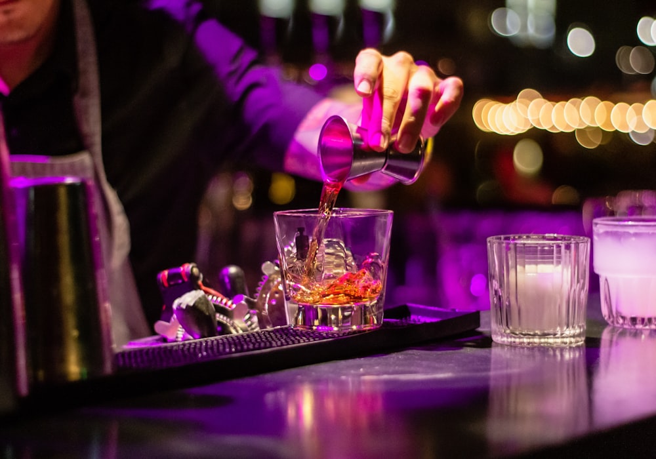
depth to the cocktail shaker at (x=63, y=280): 805 millimetres
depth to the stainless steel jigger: 981 millimetres
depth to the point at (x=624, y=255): 1052 millimetres
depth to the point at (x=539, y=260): 983 millimetres
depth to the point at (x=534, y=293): 979 millimetres
